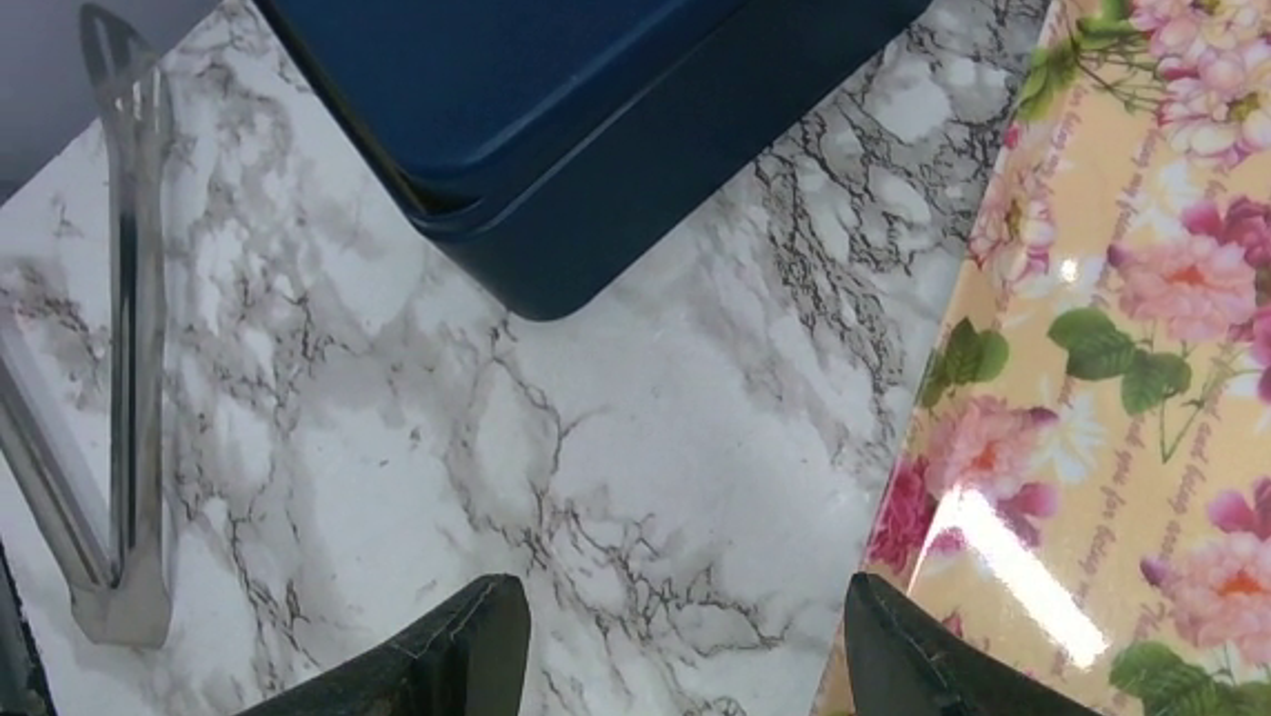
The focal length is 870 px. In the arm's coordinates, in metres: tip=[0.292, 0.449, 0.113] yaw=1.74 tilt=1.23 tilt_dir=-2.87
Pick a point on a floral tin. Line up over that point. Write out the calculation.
Floral tin: at (1201, 388)
Going straight down, the gripper lands at: (801, 668)
Offset right in the image: about 0.107 m
Offset up in the image: about 0.062 m
Image right, in the arm's axes = (cos(yaw), sin(yaw)) = (cos(1.74), sin(1.74)) = (-0.168, 0.986)
Image up, in the arm's axes = (-sin(yaw), cos(yaw)) = (-0.986, -0.168)
Move = offset right * image right + offset up * image up = 0.107 * (-0.168, 0.986) + 0.062 * (-0.986, -0.168) = (-0.079, 0.095) m
New position = tip + move = (0.292, 0.449) + (-0.079, 0.095) = (0.213, 0.544) m
Distance to move = sqrt((-0.079)^2 + 0.095^2) = 0.124 m
Already lined up (within 0.02 m)? 0.124 >= 0.02, so no
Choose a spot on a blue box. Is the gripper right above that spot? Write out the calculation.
Blue box: at (558, 56)
Going straight down, the gripper lands at: (801, 668)
Offset right in the image: about -0.041 m
Offset up in the image: about 0.150 m
Image right, in the arm's axes = (cos(yaw), sin(yaw)) = (cos(1.74), sin(1.74)) = (-0.168, 0.986)
Image up, in the arm's axes = (-sin(yaw), cos(yaw)) = (-0.986, -0.168)
Move = offset right * image right + offset up * image up = -0.041 * (-0.168, 0.986) + 0.150 * (-0.986, -0.168) = (-0.141, -0.066) m
New position = tip + move = (0.292, 0.449) + (-0.141, -0.066) = (0.151, 0.383) m
Distance to move = sqrt((-0.141)^2 + (-0.066)^2) = 0.156 m
Lined up (within 0.02 m)? 0.156 >= 0.02, so no
